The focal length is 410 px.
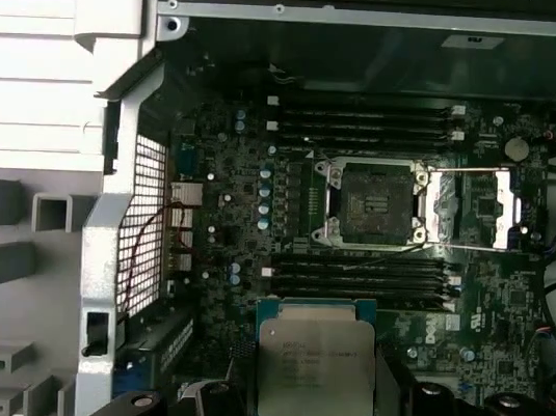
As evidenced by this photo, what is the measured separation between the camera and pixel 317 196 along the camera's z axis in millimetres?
339

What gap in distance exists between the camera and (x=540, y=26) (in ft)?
0.612

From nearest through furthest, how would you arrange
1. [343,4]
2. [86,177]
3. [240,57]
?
[343,4] < [240,57] < [86,177]

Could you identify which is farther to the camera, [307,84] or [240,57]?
[307,84]

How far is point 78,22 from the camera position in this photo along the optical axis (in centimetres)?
19.3

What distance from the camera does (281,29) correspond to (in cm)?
20.5

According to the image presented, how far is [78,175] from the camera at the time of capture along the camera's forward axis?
36.0cm

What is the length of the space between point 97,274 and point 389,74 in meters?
0.224

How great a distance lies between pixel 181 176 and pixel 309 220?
0.109 metres

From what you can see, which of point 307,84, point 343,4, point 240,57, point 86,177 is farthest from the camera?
point 86,177

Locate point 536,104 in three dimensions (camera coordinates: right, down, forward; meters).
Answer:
(0.214, -0.086, 0.330)

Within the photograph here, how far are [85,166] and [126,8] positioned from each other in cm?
20.7

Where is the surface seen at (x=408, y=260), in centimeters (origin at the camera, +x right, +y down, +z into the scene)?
(10.8, 4.3, 33.7)

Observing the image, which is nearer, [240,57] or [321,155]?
[240,57]

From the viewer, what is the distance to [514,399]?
0.105m

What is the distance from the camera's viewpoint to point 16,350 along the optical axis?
1.134ft

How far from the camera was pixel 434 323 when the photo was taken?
339 mm

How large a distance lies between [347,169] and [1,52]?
0.321 m

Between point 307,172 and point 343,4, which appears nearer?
point 343,4

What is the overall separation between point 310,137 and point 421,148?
9.2cm

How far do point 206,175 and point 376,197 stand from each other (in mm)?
141

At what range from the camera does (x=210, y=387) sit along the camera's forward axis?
110 mm

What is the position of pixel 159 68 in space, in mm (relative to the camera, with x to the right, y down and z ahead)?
(-59, -70, 205)
